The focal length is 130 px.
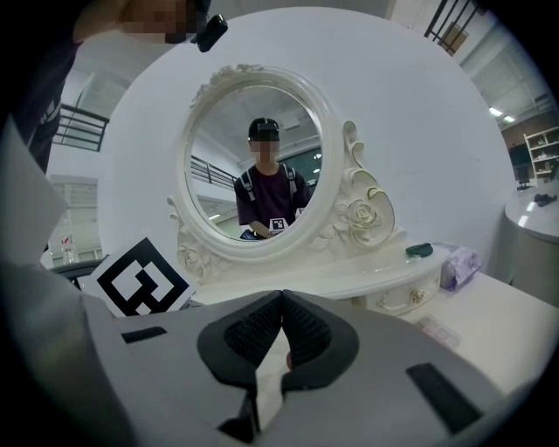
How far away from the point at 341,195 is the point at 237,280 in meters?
0.362

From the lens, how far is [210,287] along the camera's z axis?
0.353 m

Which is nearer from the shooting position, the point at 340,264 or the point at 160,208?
the point at 340,264

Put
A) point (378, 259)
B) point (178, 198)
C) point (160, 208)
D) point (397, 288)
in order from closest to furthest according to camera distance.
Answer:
point (397, 288) < point (378, 259) < point (178, 198) < point (160, 208)

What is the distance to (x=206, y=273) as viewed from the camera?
37.8 centimetres

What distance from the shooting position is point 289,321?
9.1cm

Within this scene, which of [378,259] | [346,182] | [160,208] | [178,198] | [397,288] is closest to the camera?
[397,288]

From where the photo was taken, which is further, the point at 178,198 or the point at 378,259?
the point at 178,198

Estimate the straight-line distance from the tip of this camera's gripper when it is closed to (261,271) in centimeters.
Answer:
25.0

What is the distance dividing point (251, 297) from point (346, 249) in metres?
0.266

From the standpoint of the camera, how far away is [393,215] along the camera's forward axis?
0.259m

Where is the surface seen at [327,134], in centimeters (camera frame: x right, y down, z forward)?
(11.1, -23.4, 28.4)

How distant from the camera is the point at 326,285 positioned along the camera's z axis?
0.218 metres

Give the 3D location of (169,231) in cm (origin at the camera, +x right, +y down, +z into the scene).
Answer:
(-46.2, 2.1, 44.3)

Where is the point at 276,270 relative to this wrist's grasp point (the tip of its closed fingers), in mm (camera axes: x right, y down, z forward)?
(-10, 60, 227)

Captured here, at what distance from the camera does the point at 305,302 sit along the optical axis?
8.5 centimetres

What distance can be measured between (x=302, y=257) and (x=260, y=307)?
9.75 inches

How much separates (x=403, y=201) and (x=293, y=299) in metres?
0.353

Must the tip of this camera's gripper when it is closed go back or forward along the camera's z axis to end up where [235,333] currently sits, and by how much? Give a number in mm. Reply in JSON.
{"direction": "back", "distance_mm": 53}

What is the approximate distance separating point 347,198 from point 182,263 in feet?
1.803

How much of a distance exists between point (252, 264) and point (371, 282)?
273 millimetres

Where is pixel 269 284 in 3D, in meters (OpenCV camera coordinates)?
(-0.033, 0.139, 0.303)

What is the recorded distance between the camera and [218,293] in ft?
0.986

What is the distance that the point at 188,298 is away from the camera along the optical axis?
81 millimetres

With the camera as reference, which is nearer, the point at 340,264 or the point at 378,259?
the point at 378,259

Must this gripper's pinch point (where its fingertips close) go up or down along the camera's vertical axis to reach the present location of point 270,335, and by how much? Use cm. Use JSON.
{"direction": "down", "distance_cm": 3.0}

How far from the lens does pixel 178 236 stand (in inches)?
15.25
